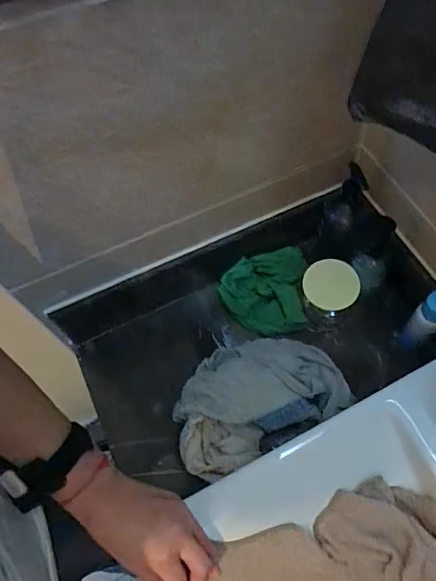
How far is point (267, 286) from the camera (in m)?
0.74
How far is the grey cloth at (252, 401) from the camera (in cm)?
66.0
